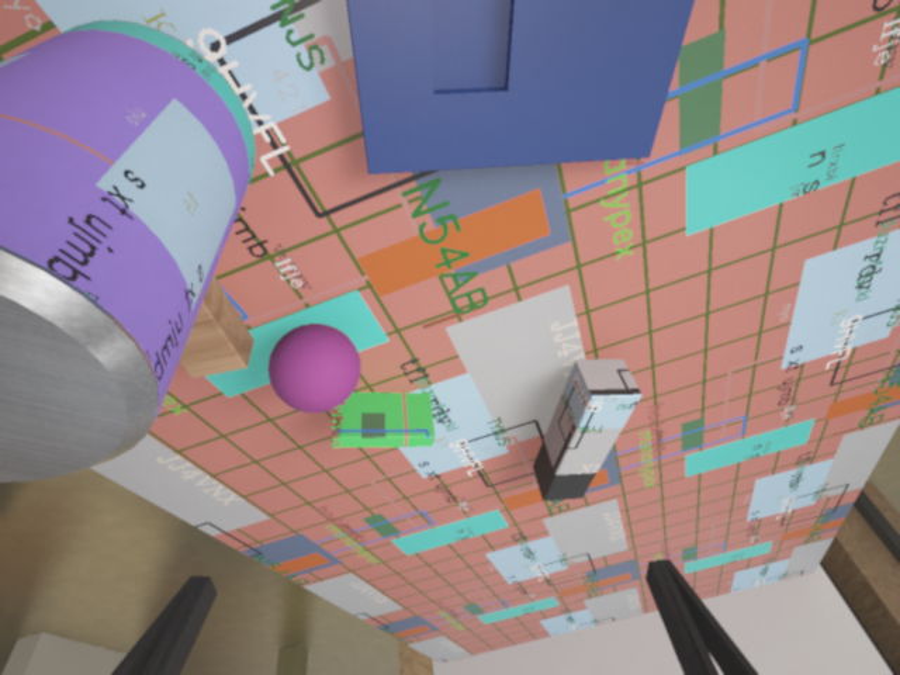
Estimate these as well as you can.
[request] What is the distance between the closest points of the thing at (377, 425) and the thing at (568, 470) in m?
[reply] 0.084 metres
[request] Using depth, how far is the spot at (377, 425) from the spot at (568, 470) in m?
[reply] 0.133 metres
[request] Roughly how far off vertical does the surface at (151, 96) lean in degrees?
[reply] 0°
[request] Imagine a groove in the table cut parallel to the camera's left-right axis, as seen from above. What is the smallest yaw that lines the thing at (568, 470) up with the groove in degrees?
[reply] 84°
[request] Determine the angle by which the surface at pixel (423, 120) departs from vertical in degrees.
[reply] 90°
